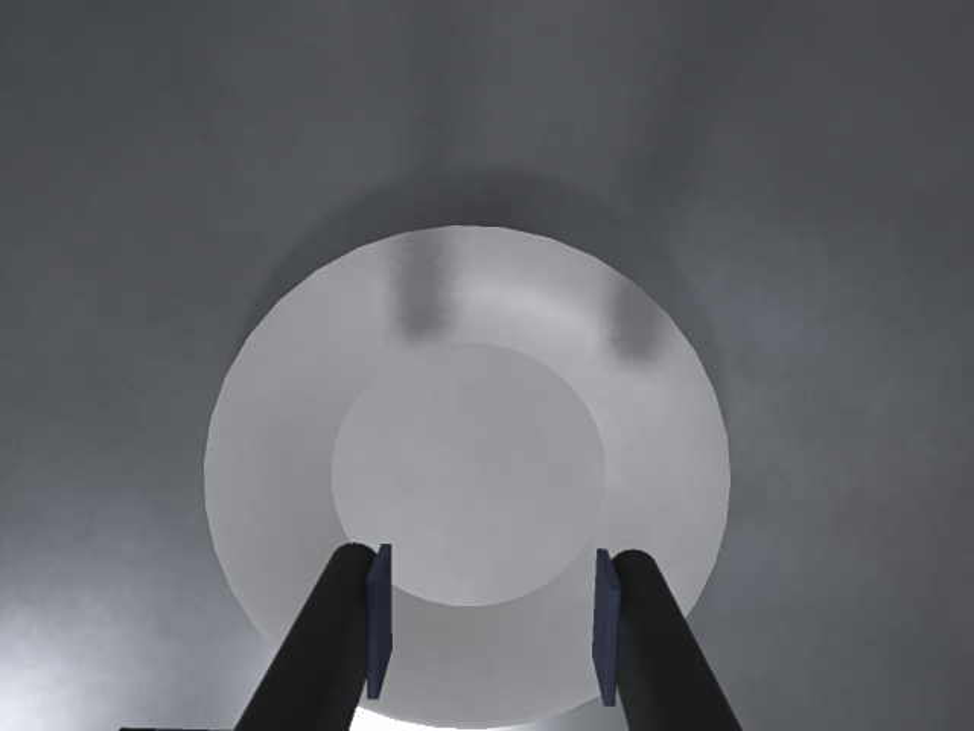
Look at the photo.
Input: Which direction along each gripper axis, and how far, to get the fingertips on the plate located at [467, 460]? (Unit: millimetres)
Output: 8 mm left, then 11 mm up, then 60 mm forward
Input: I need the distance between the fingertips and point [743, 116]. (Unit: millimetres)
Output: 143 mm
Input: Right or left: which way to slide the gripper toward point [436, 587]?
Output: left
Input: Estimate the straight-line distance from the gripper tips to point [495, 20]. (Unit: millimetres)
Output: 147 mm
